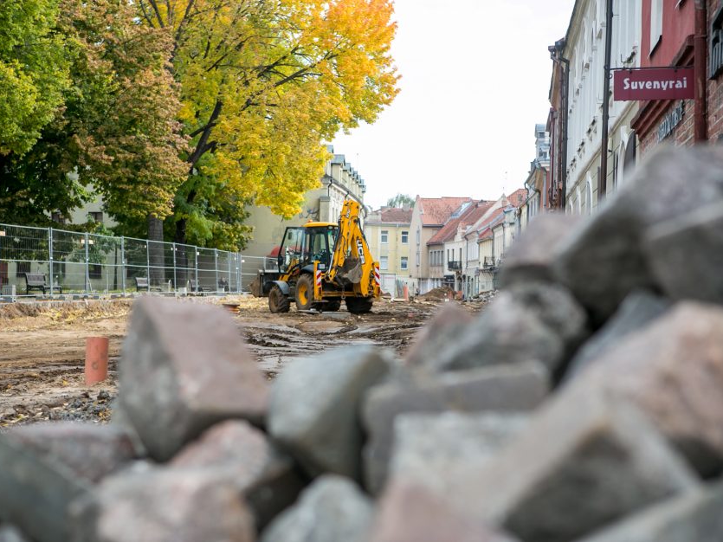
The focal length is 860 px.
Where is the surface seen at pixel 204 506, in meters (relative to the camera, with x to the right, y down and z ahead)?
(-0.35, 0.53, 1.94)

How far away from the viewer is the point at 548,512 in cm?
174

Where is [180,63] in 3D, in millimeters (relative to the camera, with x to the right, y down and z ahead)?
(-6997, -8017, 33138)

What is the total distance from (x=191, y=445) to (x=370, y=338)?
48.0 feet

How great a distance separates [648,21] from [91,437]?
50.5ft

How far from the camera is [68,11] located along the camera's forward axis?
2649 centimetres

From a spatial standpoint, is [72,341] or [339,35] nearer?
[72,341]

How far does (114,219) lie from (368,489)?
3965 cm

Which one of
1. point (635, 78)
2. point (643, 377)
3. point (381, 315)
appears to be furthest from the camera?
point (381, 315)

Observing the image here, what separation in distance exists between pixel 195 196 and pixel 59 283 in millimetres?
14773

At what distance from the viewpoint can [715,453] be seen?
1.90 m

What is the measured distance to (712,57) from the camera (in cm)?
1027

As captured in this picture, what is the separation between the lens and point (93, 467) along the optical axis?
7.96 ft

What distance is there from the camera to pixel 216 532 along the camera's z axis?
1939mm

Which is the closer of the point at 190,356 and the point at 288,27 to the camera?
the point at 190,356

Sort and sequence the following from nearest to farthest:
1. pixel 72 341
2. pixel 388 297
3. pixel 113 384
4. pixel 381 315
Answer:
pixel 113 384 < pixel 72 341 < pixel 381 315 < pixel 388 297

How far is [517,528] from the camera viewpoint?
68.8 inches

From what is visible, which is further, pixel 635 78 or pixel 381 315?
pixel 381 315

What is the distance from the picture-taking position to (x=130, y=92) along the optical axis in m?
27.6

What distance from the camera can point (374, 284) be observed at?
1036 inches

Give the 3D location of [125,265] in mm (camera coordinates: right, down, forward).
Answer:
(-8011, -191, 29042)

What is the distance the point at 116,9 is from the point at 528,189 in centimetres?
3519

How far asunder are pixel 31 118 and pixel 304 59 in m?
13.2
